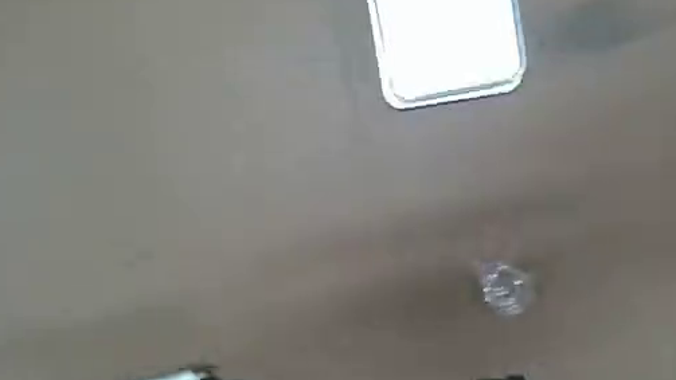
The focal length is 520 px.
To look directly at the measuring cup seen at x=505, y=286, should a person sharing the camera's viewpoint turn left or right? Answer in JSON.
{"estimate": "right"}
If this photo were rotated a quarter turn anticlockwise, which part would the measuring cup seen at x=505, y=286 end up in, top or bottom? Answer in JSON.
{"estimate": "top"}
